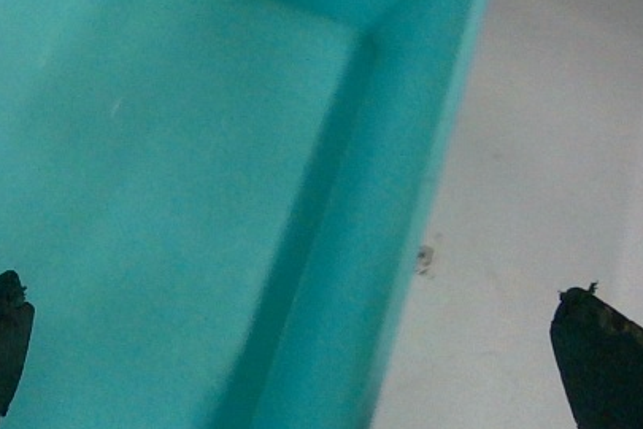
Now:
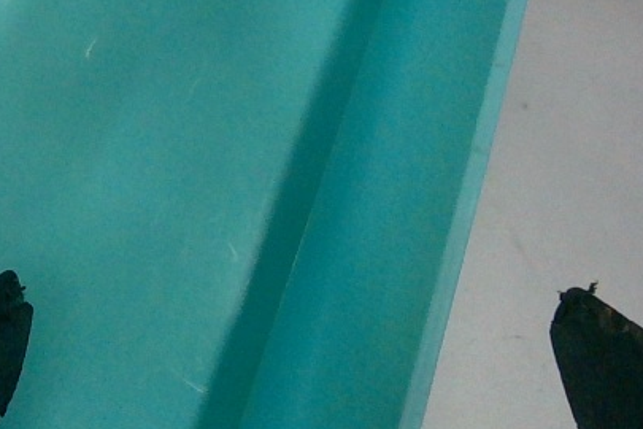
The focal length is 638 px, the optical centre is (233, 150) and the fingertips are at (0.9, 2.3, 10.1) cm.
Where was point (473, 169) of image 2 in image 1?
[426, 194]
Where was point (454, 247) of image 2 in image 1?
[409, 254]
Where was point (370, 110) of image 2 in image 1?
[362, 156]
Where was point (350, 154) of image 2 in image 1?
[346, 192]
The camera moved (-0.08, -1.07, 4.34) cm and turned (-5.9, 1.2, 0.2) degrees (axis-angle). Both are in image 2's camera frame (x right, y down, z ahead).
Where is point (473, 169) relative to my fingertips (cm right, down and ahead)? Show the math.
Same point in image 1: (426, 194)
Lens distortion: small
Corrected for the turn = (426, 194) rotated by (5.9, -1.2, -0.2) degrees = (411, 128)
Parallax in x = 411 - 473 = -62 px
Pixels from centre = 411 - 233 = 178 px
Depth = (focal length * move right - pixels from centre * move ahead) / parallax = (638 * (-0.08) - 178 * 4.34) / (-62) = (-51.04 - 772.52) / (-62) = -823.56 / (-62) = 13.3 cm
Right of the camera = (x - centre x) * depth / focal length = (473 - 233) * 13.3 / 638 = 5.0 cm
Down from the camera = (y - centre y) * depth / focal length = (169 - 150) * 13.3 / 638 = 0.4 cm
From the fingertips = (right, down, depth) - fingertips = (5.0, 0.4, 13.3) - (0.9, 2.3, 10.1) = (4.1, -1.9, 3.2) cm
Is that point where the fingertips would close? no
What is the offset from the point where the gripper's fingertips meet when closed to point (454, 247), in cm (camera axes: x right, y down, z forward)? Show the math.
Same point in image 1: (409, 254)
Lens distortion: small
Corrected for the turn = (409, 254) rotated by (5.9, -1.2, -0.2) degrees = (393, 186)
Parallax in x = 393 - 454 = -61 px
Pixels from centre = 393 - 233 = 160 px
Depth = (focal length * move right - pixels from centre * move ahead) / parallax = (638 * (-0.08) - 160 * 4.34) / (-61) = (-51.04 - 694.4) / (-61) = -745.44 / (-61) = 12.2 cm
Right of the camera = (x - centre x) * depth / focal length = (454 - 233) * 12.2 / 638 = 4.2 cm
Down from the camera = (y - centre y) * depth / focal length = (247 - 150) * 12.2 / 638 = 1.9 cm
From the fingertips = (right, down, depth) - fingertips = (4.2, 1.9, 12.2) - (0.9, 2.3, 10.1) = (3.3, -0.4, 2.1) cm
Is that point where the fingertips would close? no
